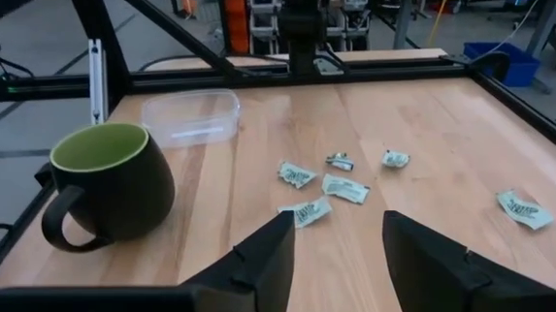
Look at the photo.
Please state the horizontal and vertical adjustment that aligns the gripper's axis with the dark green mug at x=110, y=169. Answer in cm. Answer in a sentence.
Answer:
In gripper coordinates, pointing the fingers straight at the dark green mug at x=110, y=169 calls for a shift of 19 cm left and 4 cm down.
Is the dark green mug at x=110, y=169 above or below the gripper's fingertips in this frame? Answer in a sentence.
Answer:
The dark green mug at x=110, y=169 appears above the gripper's fingertips in the frame.
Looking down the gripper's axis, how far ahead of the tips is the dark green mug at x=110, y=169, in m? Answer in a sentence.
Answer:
For the fingertips to be even with the dark green mug at x=110, y=169, the arm must advance 0.16 m.
